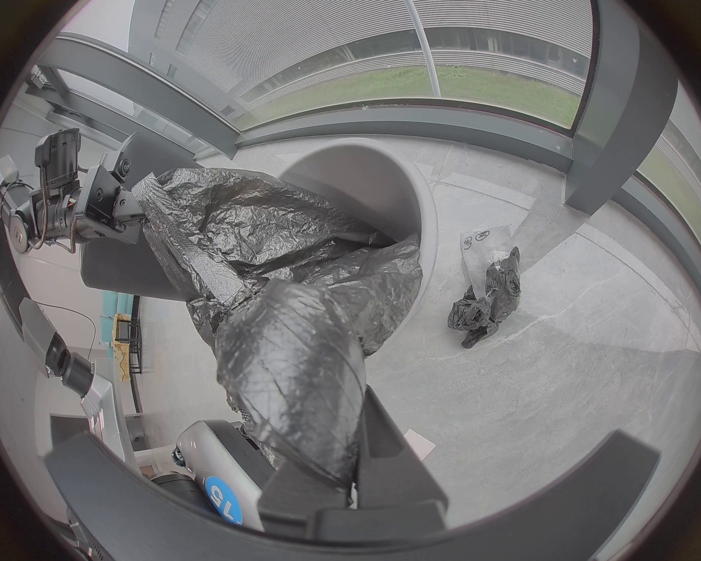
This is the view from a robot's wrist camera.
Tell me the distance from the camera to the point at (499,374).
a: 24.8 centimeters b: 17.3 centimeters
a
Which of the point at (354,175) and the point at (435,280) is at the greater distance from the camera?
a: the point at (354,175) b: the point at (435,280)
b
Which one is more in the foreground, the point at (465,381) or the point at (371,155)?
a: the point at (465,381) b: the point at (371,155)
b
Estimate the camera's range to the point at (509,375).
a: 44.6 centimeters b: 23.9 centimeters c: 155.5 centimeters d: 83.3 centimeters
b
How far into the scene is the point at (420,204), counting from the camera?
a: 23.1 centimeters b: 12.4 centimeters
b
